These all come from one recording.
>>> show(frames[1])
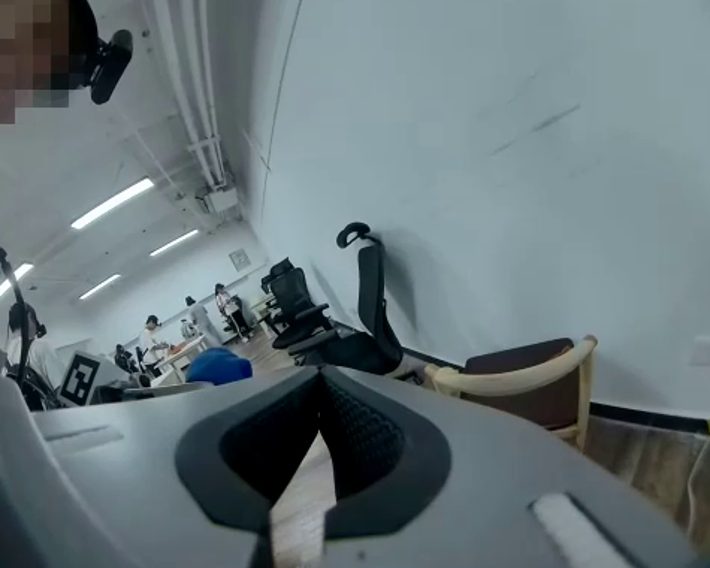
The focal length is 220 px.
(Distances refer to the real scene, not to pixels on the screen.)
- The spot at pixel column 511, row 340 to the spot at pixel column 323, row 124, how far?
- The straight-line distance between the spot at pixel column 511, row 340 and the spot at pixel column 323, row 124 is 1.41 meters.
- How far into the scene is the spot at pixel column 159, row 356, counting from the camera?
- The photo places the spot at pixel column 159, row 356 at a depth of 2.76 meters.
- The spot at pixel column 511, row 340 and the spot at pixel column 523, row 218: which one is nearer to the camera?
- Of the spot at pixel column 523, row 218 and the spot at pixel column 511, row 340, the one nearer the lens is the spot at pixel column 523, row 218.
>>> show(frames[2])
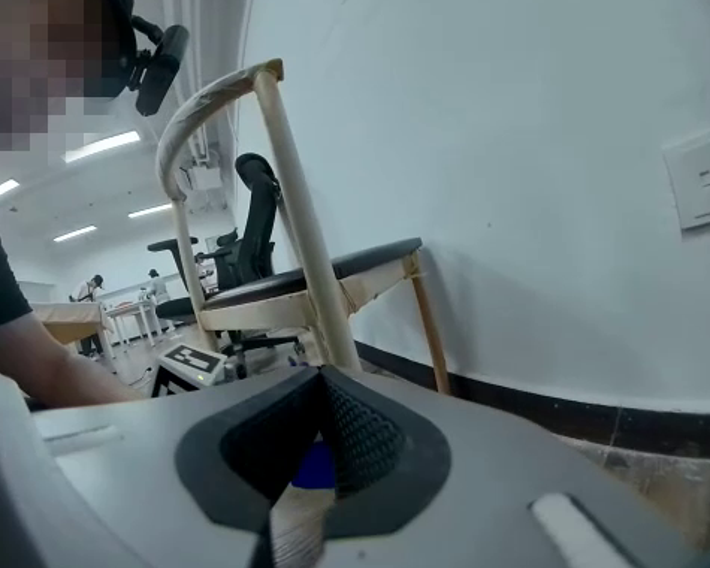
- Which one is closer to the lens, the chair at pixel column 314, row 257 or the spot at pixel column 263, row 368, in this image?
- Between the chair at pixel column 314, row 257 and the spot at pixel column 263, row 368, the one closer to the camera is the chair at pixel column 314, row 257.
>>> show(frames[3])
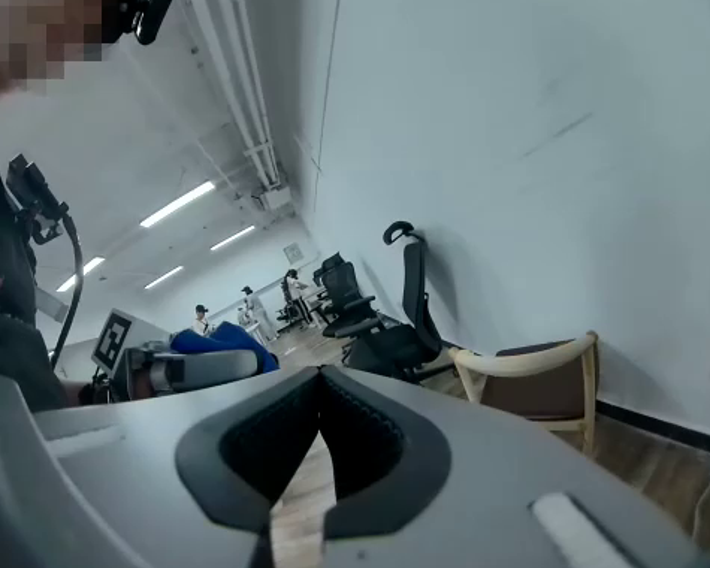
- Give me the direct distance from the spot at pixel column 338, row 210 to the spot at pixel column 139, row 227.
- distance from the spot at pixel column 338, row 210 to the spot at pixel column 139, row 227 is roughly 3.51 meters
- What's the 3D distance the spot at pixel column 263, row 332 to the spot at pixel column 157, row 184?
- The actual distance between the spot at pixel column 263, row 332 and the spot at pixel column 157, row 184 is close to 3.53 meters.
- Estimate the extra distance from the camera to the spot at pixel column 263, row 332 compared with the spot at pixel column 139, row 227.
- The depth gap between the spot at pixel column 139, row 227 and the farther spot at pixel column 263, row 332 is 1.90 meters.
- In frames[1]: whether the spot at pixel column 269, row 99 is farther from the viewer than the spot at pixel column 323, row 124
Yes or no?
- yes
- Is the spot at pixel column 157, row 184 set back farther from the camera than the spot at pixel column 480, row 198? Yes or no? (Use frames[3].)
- yes
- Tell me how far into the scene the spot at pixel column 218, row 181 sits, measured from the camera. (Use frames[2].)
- The spot at pixel column 218, row 181 is at a depth of 3.59 meters.
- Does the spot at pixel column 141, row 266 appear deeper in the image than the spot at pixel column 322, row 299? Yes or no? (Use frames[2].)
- yes
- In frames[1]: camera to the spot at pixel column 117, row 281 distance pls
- From where the picture was taken, the spot at pixel column 117, row 281 is about 3.19 meters away.
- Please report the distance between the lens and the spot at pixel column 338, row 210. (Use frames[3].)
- The range from the camera to the spot at pixel column 338, row 210 is 2.51 meters.
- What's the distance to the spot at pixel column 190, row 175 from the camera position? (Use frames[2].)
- The estimated depth of the spot at pixel column 190, row 175 from the camera is 3.13 meters.
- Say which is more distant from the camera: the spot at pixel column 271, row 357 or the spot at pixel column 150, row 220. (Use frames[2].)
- As for the spot at pixel column 271, row 357 and the spot at pixel column 150, row 220, the farther away is the spot at pixel column 150, row 220.
